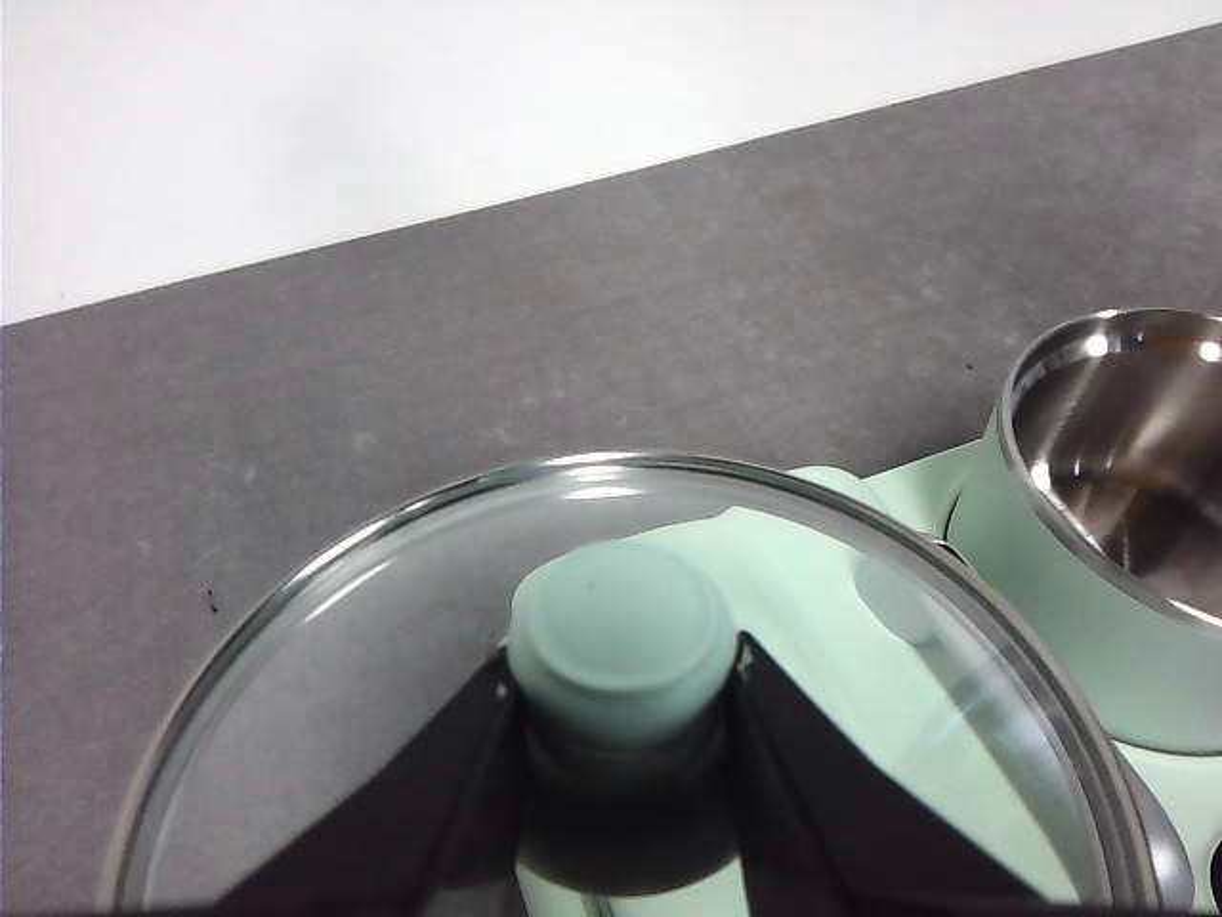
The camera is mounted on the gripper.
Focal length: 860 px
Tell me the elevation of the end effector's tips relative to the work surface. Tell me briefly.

To bring its tips level with the work surface, the hand must descend 270 mm.

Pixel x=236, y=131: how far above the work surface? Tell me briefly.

Measured up from the work surface, pixel x=236, y=131 is at 98 mm.

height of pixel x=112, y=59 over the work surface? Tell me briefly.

Relative to the work surface, the height of pixel x=112, y=59 is 155 mm.

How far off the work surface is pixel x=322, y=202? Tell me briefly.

Measured up from the work surface, pixel x=322, y=202 is at 35 mm.

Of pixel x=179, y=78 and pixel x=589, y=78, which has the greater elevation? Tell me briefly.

The one that's higher is pixel x=179, y=78.

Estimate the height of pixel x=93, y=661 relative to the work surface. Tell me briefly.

Relative to the work surface, the height of pixel x=93, y=661 is 0 mm.

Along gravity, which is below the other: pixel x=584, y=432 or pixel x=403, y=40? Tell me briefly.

The one that's lower is pixel x=584, y=432.

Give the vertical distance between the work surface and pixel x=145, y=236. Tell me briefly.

Pixel x=145, y=236 is 40 mm above the work surface.

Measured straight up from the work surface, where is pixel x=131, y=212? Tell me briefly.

Pixel x=131, y=212 is 60 mm above the work surface.

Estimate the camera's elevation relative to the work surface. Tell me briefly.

The camera is 383 mm above the work surface.

